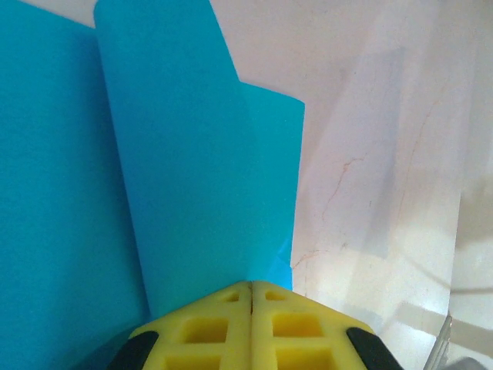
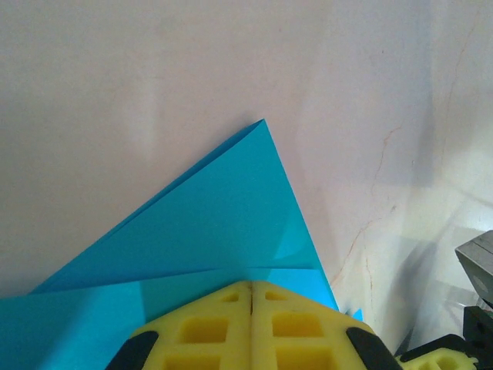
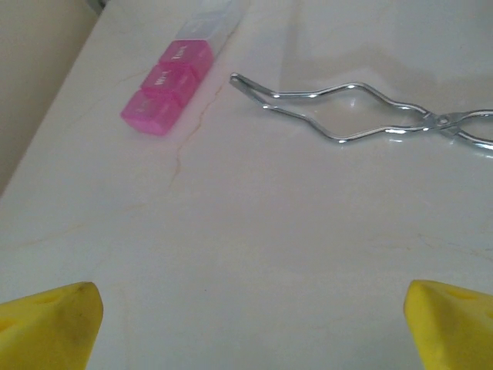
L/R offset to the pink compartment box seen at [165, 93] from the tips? Looks like 6.7 cm to the left.
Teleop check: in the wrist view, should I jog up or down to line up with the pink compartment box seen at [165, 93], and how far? 3.3 cm up in the tool frame.
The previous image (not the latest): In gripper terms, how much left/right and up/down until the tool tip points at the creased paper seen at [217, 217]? 1.0 cm to the left and 2.8 cm up to line up with the creased paper seen at [217, 217].
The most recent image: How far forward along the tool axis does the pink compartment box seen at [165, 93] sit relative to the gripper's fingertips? 17.7 cm more.
